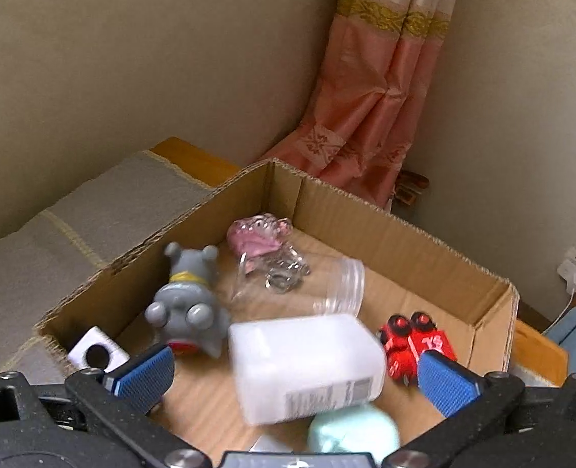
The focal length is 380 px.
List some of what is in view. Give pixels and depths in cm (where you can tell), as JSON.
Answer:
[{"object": "white translucent bottle", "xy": [306, 366], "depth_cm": 20.0}, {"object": "pink trinket", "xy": [257, 234], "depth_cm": 31.6}, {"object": "open cardboard box", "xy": [410, 232], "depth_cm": 31.2}, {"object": "clear plastic jar", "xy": [335, 284]}]

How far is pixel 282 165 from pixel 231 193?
5.9cm

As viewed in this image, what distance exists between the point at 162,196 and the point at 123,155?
16.4cm

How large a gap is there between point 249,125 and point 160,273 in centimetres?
54.0

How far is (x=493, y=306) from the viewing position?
300 millimetres

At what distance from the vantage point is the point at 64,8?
292mm

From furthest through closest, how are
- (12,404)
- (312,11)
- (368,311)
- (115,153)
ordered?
(312,11) → (115,153) → (368,311) → (12,404)

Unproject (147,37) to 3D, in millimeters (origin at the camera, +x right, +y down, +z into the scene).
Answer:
(-179, -253, 414)

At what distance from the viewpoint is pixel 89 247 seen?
0.319 meters

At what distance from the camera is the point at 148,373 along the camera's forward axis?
0.351 feet

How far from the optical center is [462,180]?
1.037m

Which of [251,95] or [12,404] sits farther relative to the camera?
[251,95]

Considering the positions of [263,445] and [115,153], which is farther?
[115,153]

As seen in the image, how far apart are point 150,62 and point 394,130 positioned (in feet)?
1.922

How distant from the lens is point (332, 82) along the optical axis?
79.7 centimetres

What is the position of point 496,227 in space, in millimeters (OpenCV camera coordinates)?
(639, -29, 1046)

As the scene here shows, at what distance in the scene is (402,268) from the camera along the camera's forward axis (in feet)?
1.092

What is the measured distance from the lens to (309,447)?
210 millimetres
